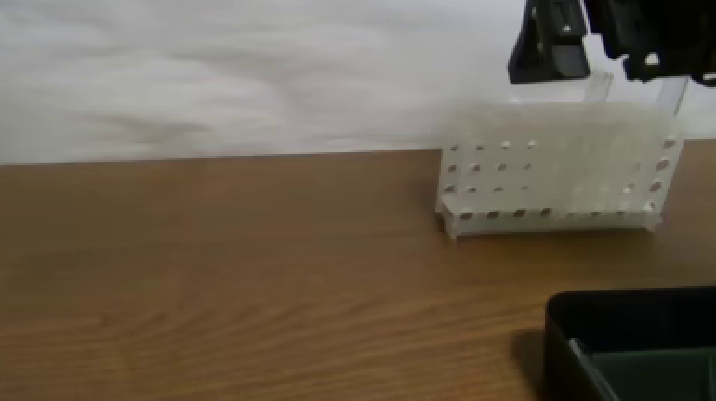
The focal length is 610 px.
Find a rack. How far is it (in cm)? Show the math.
Pixel: (564, 181)
Opposite edges: (441, 160), (680, 149)
Apparent size = sqrt((680 - 441)^2 + (160 - 149)^2) = 239 px
Physical size ≈ 18.9 cm
Depth = focal length * physical size / apparent size = 610 * 18.9 / 239 = 48.2 cm
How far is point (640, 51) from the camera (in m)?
0.319
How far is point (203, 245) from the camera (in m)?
0.481
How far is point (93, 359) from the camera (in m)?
0.366
